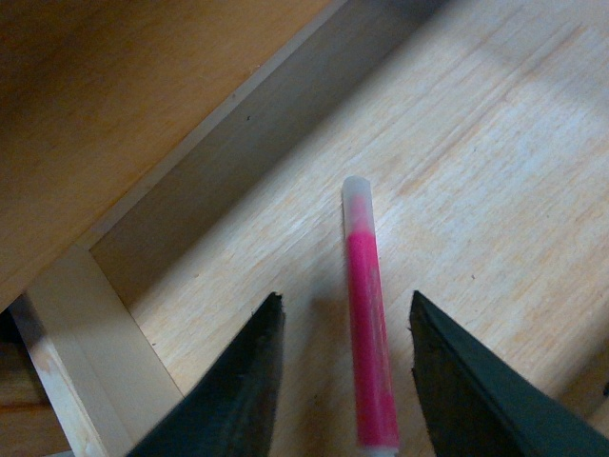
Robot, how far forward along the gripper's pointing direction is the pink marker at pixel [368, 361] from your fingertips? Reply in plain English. About 3.5 centimetres, forward only.
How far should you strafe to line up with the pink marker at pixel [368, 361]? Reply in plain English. Best guess: 1.9 centimetres to the right.
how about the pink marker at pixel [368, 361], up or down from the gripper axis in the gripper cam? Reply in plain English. Move the hand down.
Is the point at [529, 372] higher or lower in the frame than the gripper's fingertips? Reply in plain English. In the frame, the point at [529, 372] appears lower than the gripper's fingertips.
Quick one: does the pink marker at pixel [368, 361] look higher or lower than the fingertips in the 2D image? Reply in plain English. The pink marker at pixel [368, 361] is lower in the 2D image.
